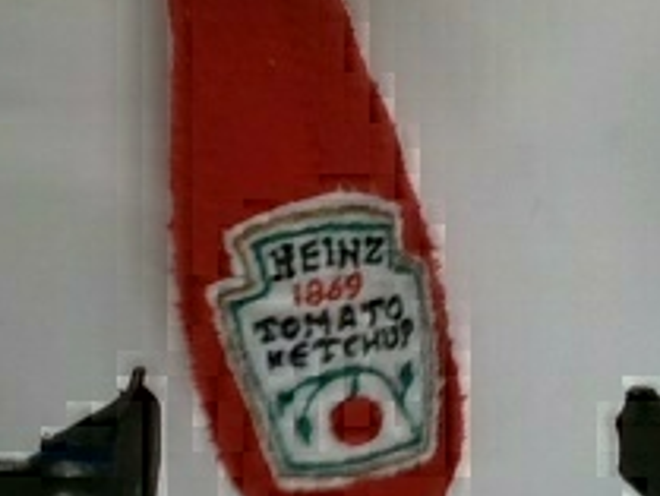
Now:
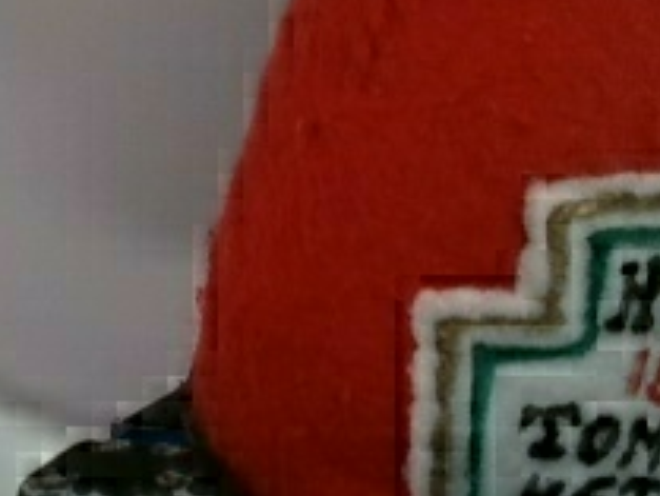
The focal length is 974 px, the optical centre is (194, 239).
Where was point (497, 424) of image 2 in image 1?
moved
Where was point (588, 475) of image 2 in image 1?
moved
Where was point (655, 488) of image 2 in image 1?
on the gripper
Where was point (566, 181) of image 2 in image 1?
moved
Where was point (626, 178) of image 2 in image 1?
moved
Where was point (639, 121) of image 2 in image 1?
moved
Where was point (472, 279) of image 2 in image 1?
moved
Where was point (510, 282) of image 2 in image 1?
moved
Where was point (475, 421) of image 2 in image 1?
moved
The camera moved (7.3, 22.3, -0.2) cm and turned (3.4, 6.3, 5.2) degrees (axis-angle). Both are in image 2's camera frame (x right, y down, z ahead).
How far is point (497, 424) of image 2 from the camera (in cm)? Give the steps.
Match in image 1: it moved, so can't triangulate
Depth: about 10.6 cm
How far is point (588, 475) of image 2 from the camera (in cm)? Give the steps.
Match in image 1: it moved, so can't triangulate
Depth: about 10.9 cm
